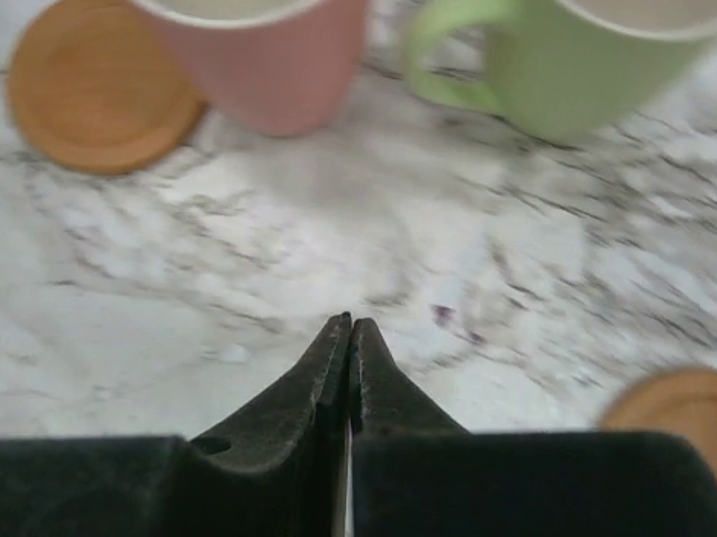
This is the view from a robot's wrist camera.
[INFO] the surface at (173, 458) vs the surface at (270, 287) nearer: the surface at (173, 458)
[INFO] Euclidean the surface at (173, 458)–the surface at (73, 363): 240mm
[INFO] the surface at (12, 202) camera range: 261mm
[INFO] viewer distance to the surface at (73, 363): 248mm
